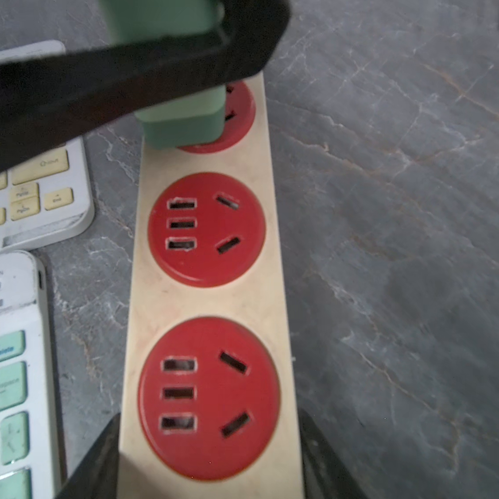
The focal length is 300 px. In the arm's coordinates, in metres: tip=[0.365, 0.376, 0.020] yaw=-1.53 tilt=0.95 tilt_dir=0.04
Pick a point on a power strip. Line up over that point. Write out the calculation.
Power strip: pixel (207, 493)
Going straight down, the gripper lands at: (210, 427)
Gap right in the picture ≈ -0.001 m
Gap up in the picture ≈ -0.013 m
Picture right, in the arm's axes = (cos(yaw), sin(yaw)) = (cos(-1.53), sin(-1.53)) = (0.041, -0.999)
Picture up, in the arm's axes = (-sin(yaw), cos(yaw)) = (0.999, 0.041)
Move = gap right × picture right + gap up × picture up = -0.001 × (0.041, -0.999) + (-0.013) × (0.999, 0.041) = (-0.013, 0.000) m
Goal = tip + move = (0.365, 0.376) + (-0.013, 0.000) = (0.352, 0.376) m
Length of the move = √((-0.013)² + 0.000²) = 0.013 m
Lined up already (within 0.02 m)? 0.013 < 0.02, so yes
